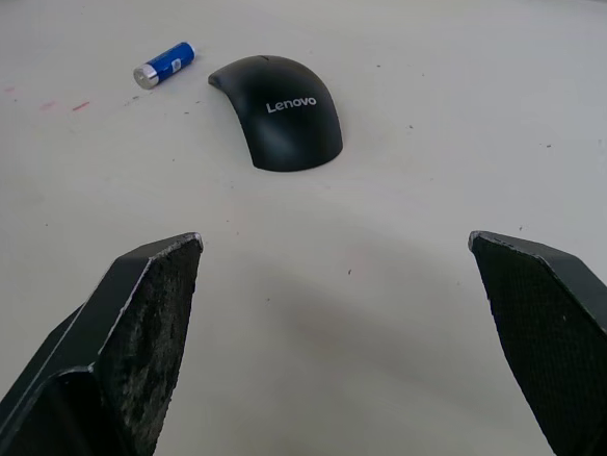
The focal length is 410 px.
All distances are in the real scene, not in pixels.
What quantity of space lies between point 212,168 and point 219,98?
2.67 inches

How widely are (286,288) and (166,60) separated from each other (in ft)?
0.623

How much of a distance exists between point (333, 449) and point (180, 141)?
0.566 feet

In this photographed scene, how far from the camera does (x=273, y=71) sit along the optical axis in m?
0.226

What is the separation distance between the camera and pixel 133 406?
2.51 inches

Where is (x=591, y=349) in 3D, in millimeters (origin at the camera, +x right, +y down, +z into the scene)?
(44, 19, 62)

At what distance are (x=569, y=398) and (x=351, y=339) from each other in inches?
2.69

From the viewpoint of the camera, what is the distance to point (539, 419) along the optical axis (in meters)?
0.076

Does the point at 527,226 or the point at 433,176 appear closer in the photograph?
the point at 527,226

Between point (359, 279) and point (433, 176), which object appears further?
point (433, 176)

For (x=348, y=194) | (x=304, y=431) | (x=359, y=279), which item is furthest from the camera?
(x=348, y=194)

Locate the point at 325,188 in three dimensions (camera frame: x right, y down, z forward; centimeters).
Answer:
(1.1, -1.9, 19.7)

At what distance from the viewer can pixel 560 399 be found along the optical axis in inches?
2.74

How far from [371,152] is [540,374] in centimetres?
15.8

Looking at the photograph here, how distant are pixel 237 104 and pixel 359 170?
0.073m

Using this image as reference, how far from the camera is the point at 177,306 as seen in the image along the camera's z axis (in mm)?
83

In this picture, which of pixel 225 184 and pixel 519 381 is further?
pixel 225 184

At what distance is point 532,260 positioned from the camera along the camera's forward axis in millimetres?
77

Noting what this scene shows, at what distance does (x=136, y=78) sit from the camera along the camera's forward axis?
255 mm

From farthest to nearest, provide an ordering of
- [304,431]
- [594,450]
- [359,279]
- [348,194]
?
[348,194] → [359,279] → [304,431] → [594,450]

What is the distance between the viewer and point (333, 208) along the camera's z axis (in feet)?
0.611

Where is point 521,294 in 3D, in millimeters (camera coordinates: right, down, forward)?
(43, 13, 81)

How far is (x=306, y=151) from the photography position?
20.4 cm
